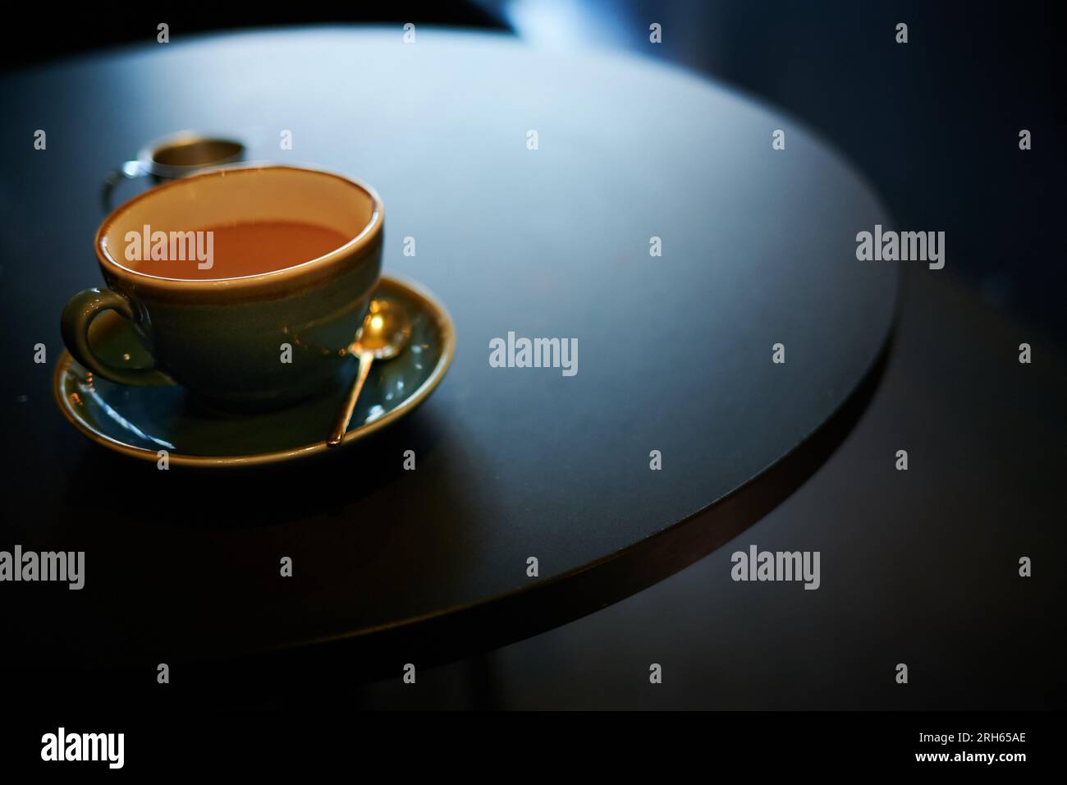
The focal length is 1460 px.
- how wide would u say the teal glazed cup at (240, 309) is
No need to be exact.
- 5 in
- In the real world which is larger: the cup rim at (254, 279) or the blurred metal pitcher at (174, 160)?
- the cup rim
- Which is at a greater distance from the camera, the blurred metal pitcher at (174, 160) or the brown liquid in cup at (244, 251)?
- the blurred metal pitcher
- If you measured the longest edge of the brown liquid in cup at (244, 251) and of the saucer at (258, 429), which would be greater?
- the saucer
